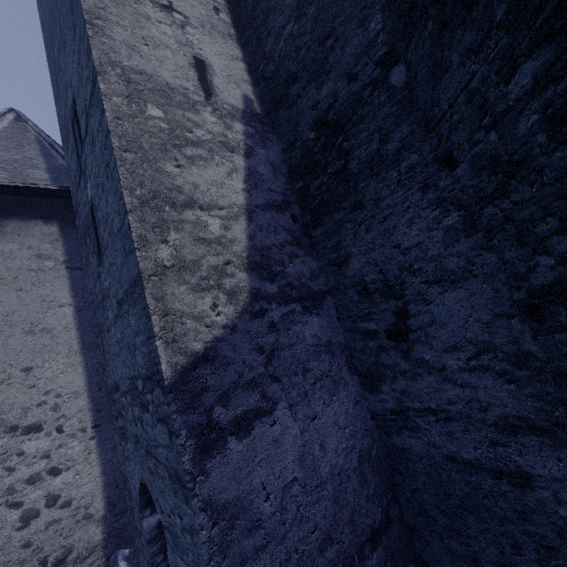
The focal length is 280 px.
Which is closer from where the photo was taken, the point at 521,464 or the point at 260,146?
the point at 521,464

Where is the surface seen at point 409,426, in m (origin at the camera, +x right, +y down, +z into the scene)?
(1.52, 1.72, 3.41)

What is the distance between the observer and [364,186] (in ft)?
11.5

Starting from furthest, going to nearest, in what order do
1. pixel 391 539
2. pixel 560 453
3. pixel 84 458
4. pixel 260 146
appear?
pixel 84 458
pixel 260 146
pixel 391 539
pixel 560 453

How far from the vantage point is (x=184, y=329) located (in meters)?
2.69

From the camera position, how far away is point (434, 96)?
2.64 metres

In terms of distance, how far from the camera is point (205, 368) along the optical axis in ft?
8.80

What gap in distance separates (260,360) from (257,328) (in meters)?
0.35

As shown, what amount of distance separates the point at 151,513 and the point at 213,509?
7.98ft

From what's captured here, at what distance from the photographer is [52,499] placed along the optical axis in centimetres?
472

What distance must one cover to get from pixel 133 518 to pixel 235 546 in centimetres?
312

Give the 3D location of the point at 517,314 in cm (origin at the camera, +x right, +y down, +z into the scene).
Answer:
(202, 26, 244)

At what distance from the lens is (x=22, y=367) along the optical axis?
4992 mm

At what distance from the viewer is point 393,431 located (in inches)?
141

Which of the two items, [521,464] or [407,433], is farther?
[407,433]

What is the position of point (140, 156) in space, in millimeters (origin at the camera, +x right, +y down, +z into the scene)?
(-1523, -1353, 3018)

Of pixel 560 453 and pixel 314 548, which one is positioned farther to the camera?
pixel 314 548

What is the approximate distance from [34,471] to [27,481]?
139mm

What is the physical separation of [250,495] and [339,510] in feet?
3.80

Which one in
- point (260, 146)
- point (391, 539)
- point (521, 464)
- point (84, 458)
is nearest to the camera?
point (521, 464)

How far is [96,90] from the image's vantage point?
313 cm

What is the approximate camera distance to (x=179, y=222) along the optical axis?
9.95 feet

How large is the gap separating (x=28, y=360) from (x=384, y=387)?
601cm
